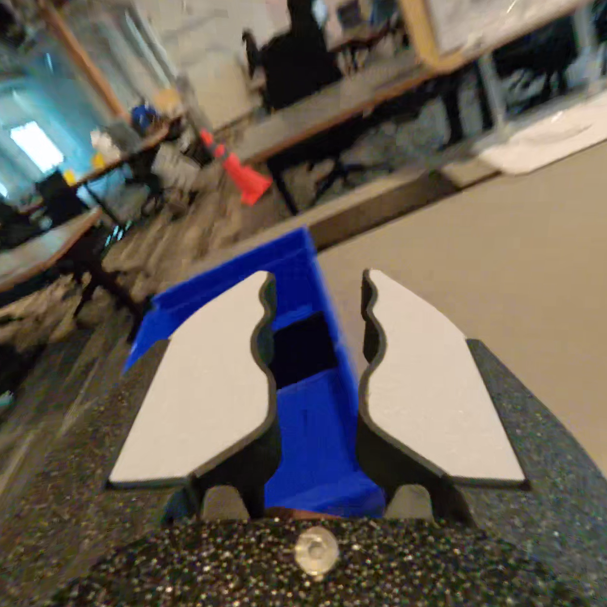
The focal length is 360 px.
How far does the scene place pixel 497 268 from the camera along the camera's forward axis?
384 millimetres

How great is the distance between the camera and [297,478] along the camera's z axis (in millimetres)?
306

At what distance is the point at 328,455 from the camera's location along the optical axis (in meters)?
0.309

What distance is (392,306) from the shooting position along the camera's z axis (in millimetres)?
107

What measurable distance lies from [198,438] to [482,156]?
651 mm

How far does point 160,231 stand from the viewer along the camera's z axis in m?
4.069

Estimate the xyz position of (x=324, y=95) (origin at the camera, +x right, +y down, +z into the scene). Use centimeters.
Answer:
(12.8, -119.4, 207.1)

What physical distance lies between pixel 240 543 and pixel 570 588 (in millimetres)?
46

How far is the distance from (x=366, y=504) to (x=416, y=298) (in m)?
0.184

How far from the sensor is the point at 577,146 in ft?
1.583

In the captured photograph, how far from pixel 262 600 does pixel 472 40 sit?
0.651m

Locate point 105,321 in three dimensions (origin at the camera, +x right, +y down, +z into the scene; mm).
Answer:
(-1510, 137, 2844)

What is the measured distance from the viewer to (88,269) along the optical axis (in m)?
2.437

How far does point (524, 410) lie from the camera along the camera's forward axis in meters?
0.074

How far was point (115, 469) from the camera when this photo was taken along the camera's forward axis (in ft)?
0.213

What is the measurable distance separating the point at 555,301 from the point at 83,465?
376mm

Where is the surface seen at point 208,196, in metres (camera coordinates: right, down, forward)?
(-1.102, -1.249, 4.282)
